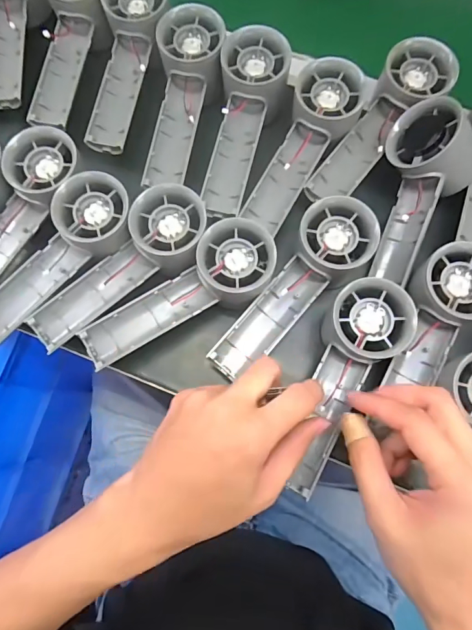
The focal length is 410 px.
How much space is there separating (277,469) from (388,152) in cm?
26.0

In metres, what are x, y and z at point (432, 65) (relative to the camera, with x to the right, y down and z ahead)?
(0.161, -0.205, 0.334)

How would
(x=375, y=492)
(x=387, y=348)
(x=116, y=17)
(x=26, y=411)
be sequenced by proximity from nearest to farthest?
(x=375, y=492)
(x=387, y=348)
(x=116, y=17)
(x=26, y=411)

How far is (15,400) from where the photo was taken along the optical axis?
0.516 m

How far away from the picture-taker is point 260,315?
31.9 cm

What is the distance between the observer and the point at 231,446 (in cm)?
21.6

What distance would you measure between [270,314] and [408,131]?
0.601ft

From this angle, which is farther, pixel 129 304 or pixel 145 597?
pixel 145 597

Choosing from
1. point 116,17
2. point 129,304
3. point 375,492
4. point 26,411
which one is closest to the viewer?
point 375,492

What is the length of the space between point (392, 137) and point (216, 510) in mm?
306

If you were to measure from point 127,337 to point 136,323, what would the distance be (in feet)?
0.043

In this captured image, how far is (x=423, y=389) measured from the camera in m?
0.250

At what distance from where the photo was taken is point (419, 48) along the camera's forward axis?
1.080ft

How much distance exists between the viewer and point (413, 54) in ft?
1.100

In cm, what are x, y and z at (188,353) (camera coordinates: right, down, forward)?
(-4.1, 3.4, 35.5)

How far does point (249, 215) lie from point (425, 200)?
0.455ft

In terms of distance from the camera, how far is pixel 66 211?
31.2cm

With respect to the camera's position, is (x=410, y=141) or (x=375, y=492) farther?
(x=410, y=141)

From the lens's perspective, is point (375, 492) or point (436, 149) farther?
point (436, 149)

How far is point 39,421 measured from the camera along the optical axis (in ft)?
1.856

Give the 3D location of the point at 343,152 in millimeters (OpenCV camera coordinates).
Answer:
(91, -139, 348)

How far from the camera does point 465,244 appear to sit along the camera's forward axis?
11.44 inches

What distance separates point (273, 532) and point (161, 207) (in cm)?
39.1
